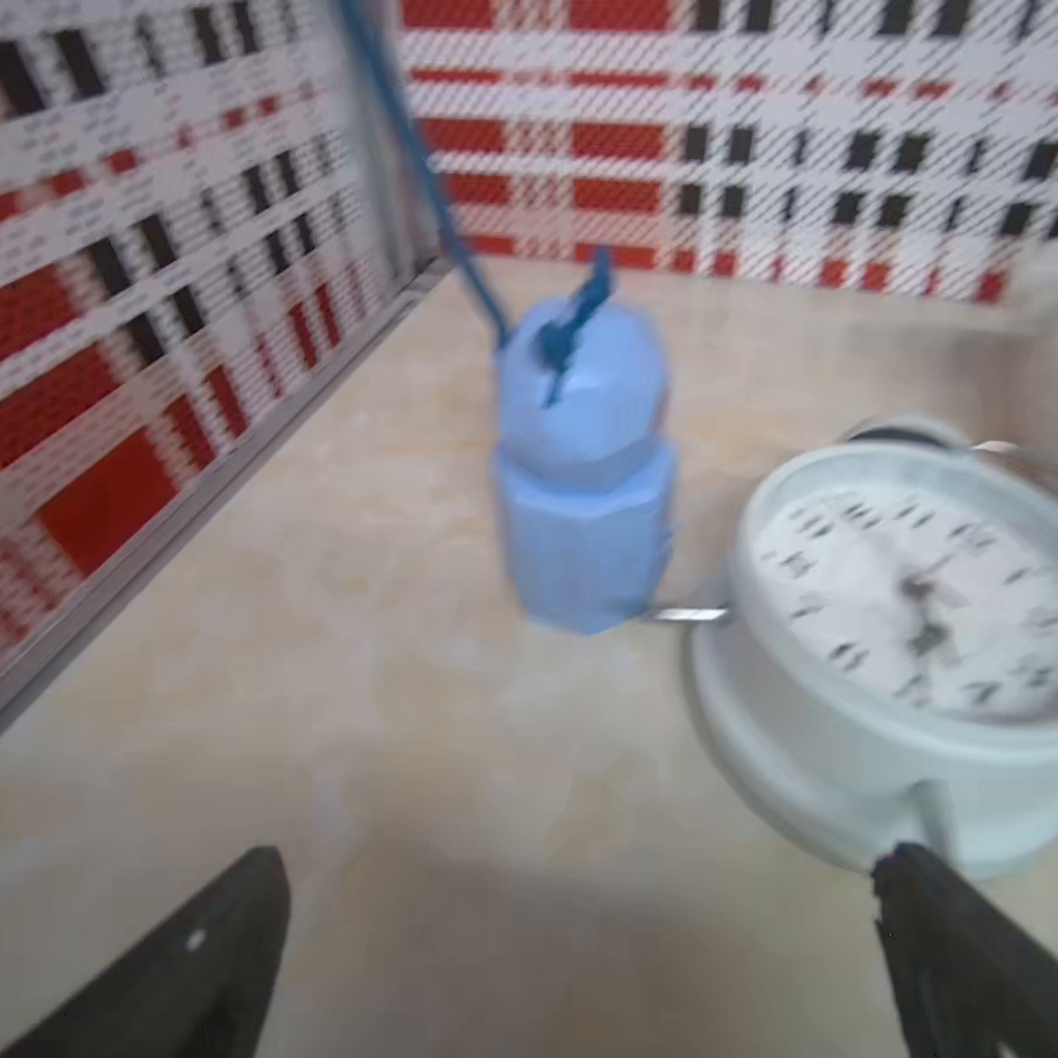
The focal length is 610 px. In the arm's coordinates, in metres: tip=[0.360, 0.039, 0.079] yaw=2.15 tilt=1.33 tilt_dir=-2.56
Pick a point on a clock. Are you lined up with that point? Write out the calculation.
Clock: at (934, 619)
Spot straight below the gripper: (589, 1005)
Gap right in the picture ≈ 0.091 m
Gap up in the picture ≈ 0.066 m
Picture right, in the arm's axes = (cos(yaw), sin(yaw)) = (cos(2.15), sin(2.15)) = (-0.547, 0.837)
Picture up, in the arm's axes = (-sin(yaw), cos(yaw)) = (-0.837, -0.547)
Move = gap right * picture right + gap up * picture up = 0.091 * (-0.547, 0.837) + 0.066 * (-0.837, -0.547) = (-0.105, 0.040) m
New position = tip + move = (0.360, 0.039) + (-0.105, 0.040) = (0.255, 0.079) m
Distance to move = sqrt((-0.105)^2 + 0.040^2) = 0.112 m
Lined up (within 0.02 m)? 0.112 >= 0.02, so no
